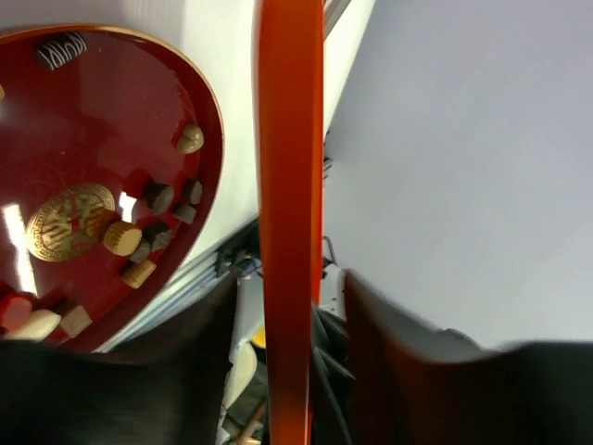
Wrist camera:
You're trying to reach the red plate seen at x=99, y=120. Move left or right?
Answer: Left, no doubt.
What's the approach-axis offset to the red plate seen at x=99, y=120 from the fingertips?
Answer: 136 mm or so.
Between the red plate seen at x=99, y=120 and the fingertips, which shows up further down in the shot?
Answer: The fingertips are further down in the shot.
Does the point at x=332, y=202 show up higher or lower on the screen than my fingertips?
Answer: In the photo, the point at x=332, y=202 appears higher than the fingertips.
